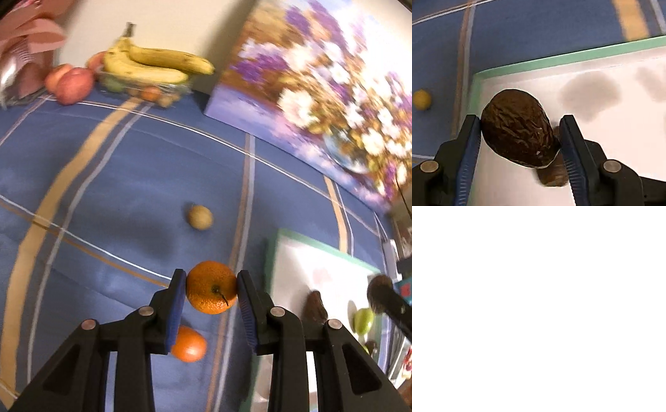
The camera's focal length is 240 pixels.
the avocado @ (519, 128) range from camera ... 4.4 inches.
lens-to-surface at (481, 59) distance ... 11.1 inches.
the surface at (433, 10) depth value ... 13.9 inches.
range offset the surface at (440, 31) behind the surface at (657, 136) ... 5.1 inches.
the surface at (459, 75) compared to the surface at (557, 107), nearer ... The surface at (557, 107).
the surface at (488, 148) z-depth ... 9.5 inches.
